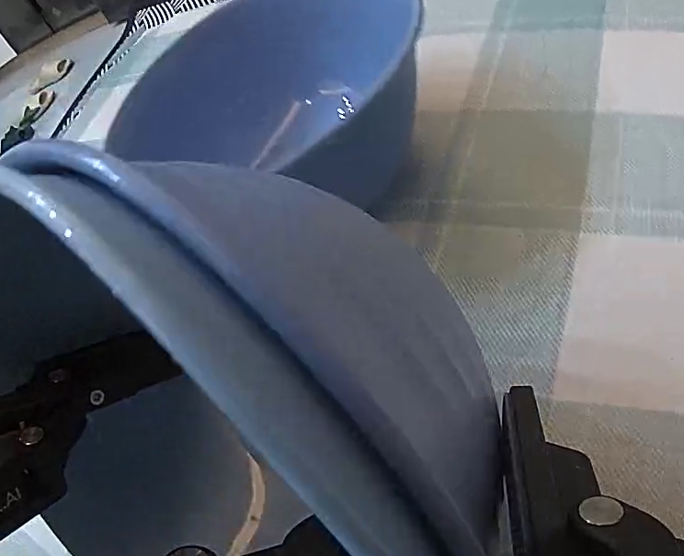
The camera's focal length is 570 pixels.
the spot at (621, 331) distance from lens (cm): 21.3
depth order the spot at (303, 351) vs the spot at (547, 370) - farther: spot at (547, 370)
spatial distance the spot at (547, 370) to the spot at (341, 1) (cm): 23.5
